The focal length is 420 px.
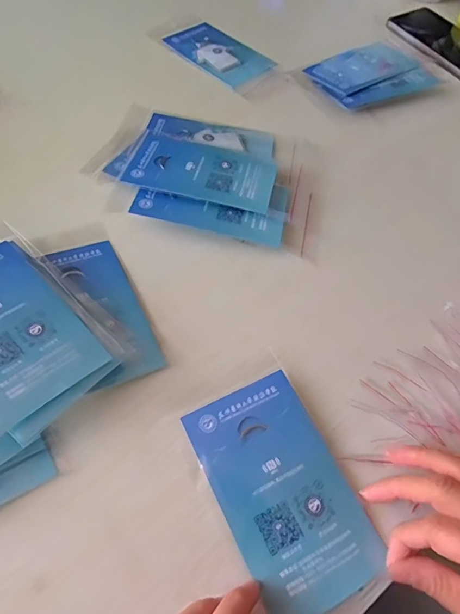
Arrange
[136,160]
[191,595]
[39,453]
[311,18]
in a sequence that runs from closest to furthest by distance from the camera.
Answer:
1. [191,595]
2. [39,453]
3. [136,160]
4. [311,18]

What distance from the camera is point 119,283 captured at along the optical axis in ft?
1.14

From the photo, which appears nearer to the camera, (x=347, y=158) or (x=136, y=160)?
(x=136, y=160)

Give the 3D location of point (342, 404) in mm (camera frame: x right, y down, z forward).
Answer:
(81, 70, 304)

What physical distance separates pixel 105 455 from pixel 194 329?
0.11 m

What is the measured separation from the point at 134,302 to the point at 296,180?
201 mm

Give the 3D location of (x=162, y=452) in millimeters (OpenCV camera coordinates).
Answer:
(-45, 96, 278)

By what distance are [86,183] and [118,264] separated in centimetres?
10.1

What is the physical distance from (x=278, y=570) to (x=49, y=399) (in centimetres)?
17.2

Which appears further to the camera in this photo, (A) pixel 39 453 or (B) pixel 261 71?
(B) pixel 261 71

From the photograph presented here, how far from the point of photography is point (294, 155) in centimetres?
43.6

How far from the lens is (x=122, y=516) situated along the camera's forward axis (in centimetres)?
26.6

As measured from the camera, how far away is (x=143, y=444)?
28.2 cm

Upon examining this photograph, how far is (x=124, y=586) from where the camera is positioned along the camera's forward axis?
248 millimetres

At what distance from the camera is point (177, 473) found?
0.27 m

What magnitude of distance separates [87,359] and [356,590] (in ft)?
0.72

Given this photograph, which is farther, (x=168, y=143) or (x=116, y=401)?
(x=168, y=143)

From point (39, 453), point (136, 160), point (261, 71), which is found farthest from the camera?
point (261, 71)

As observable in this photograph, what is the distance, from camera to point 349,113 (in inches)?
18.86

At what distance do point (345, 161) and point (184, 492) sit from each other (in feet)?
1.17

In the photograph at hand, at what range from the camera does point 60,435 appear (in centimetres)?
28.5

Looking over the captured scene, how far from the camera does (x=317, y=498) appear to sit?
26.6cm

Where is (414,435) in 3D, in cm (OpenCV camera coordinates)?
(12.8, 8.9, 29.3)
